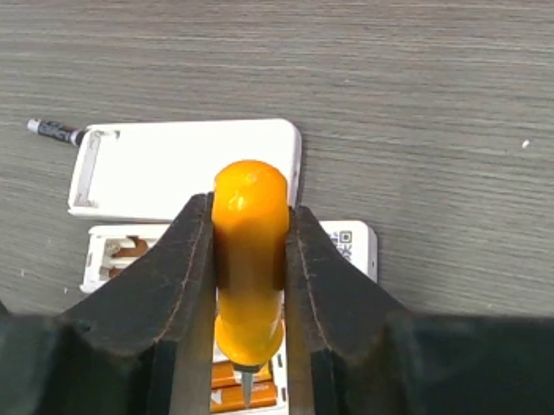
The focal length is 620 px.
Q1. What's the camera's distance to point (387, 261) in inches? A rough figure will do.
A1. 11 inches

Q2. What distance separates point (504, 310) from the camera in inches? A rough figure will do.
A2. 10 inches

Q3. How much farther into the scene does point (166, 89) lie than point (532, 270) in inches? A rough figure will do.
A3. 4 inches

